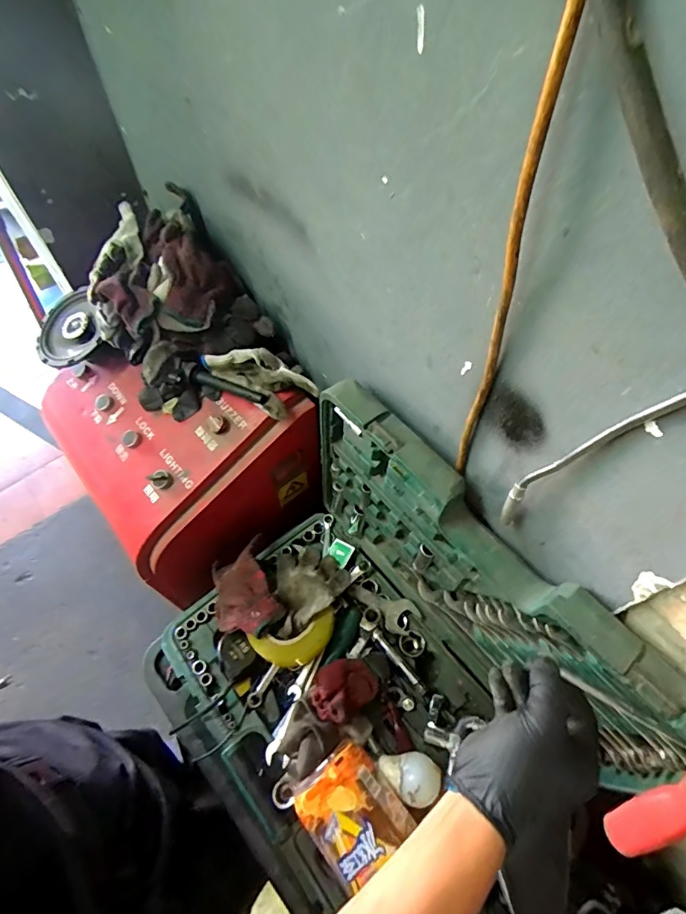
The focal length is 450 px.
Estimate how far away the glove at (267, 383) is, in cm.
67.8
